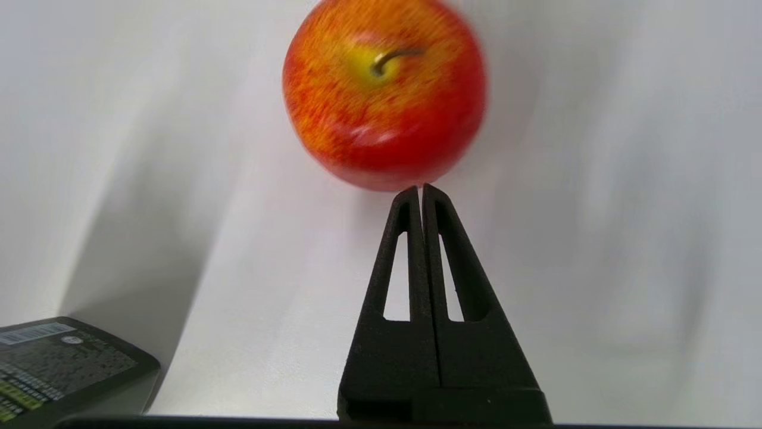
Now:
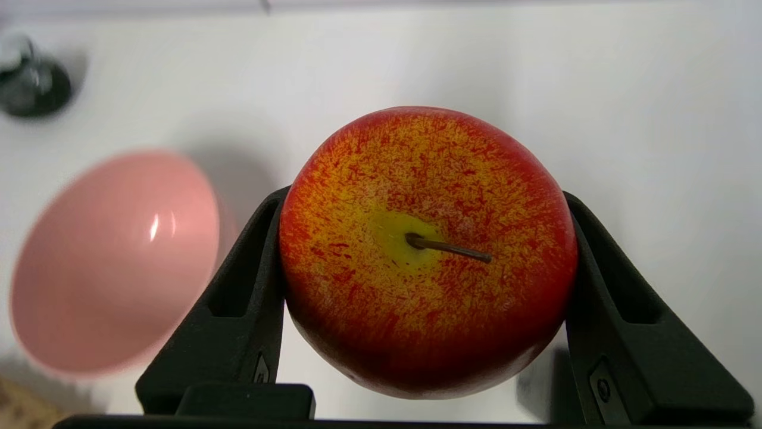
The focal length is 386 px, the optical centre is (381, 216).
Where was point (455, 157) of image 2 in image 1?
moved
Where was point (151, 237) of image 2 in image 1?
out of view
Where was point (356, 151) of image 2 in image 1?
moved
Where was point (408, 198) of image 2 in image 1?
moved
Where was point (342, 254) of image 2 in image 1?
moved
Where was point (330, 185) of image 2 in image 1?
moved
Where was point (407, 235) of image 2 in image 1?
moved
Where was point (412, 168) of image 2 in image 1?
moved
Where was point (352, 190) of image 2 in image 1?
moved
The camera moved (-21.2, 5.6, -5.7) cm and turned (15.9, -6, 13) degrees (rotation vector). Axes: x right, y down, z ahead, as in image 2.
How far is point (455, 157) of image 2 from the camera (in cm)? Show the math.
Same point in image 1: it moved, so can't triangulate
Depth by eye ≈ 9.6 cm
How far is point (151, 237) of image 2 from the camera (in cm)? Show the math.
Same point in image 1: out of view, so can't triangulate
Depth by eye ≈ 32.2 cm
